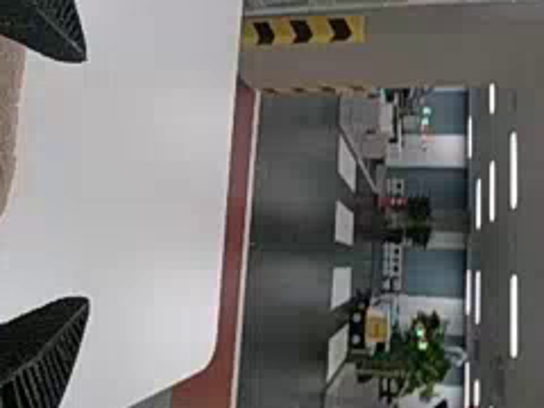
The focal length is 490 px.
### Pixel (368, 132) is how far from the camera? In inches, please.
330.4 inches.

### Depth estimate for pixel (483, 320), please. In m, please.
11.274 metres.

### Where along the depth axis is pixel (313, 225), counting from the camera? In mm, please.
5457 millimetres.

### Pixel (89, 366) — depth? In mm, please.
418 millimetres.

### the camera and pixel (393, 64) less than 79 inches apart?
No.

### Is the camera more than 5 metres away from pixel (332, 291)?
Yes.

